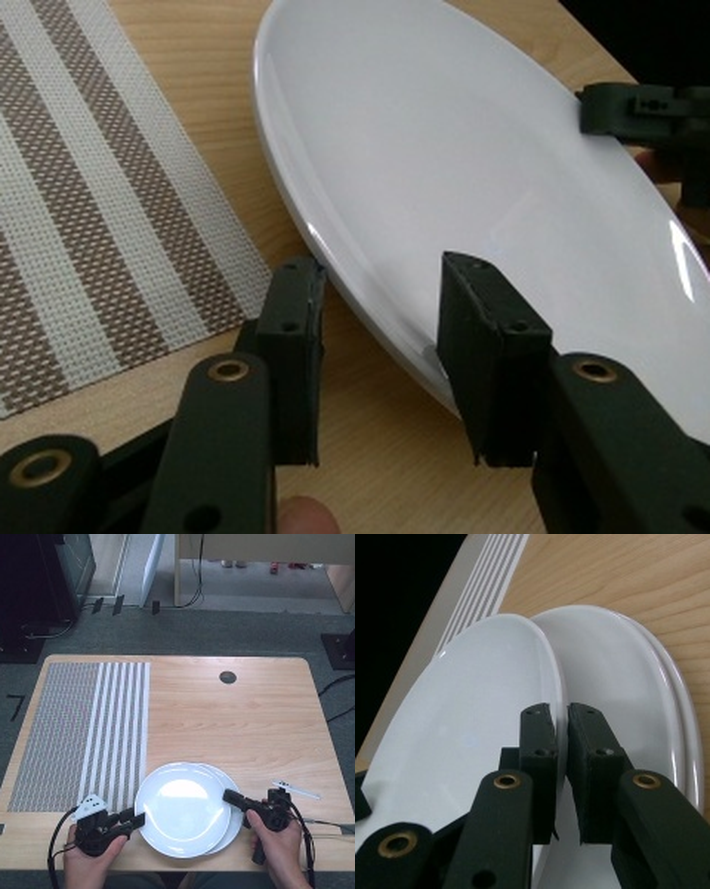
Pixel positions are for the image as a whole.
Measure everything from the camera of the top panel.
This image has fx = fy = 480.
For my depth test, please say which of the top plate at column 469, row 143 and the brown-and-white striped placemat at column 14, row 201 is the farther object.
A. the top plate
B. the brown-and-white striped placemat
A.
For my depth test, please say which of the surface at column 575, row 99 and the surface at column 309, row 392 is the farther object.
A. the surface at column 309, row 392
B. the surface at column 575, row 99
B.
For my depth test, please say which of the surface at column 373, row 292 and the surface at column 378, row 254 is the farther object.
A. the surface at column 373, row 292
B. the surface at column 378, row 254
B.
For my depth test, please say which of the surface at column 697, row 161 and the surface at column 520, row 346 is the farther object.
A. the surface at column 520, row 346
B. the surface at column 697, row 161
B.
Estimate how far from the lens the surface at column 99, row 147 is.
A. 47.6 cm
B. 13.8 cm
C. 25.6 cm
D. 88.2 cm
B.
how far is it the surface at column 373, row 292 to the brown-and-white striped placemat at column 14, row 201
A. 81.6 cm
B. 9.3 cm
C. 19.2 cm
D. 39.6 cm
B.
